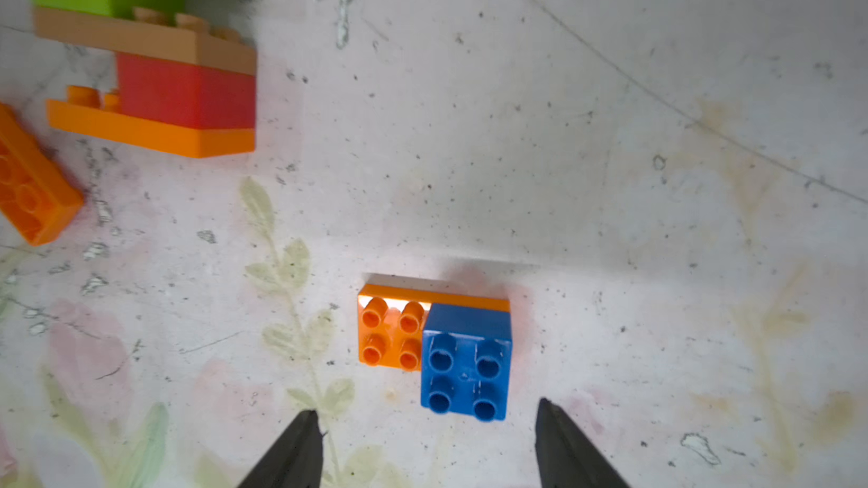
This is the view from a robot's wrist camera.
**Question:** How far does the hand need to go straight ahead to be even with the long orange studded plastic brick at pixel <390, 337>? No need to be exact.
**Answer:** 2 in

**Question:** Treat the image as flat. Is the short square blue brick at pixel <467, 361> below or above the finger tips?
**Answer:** Above

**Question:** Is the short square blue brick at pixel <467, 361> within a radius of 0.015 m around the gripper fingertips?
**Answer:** Nope

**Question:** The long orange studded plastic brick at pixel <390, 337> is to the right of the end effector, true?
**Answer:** Nope

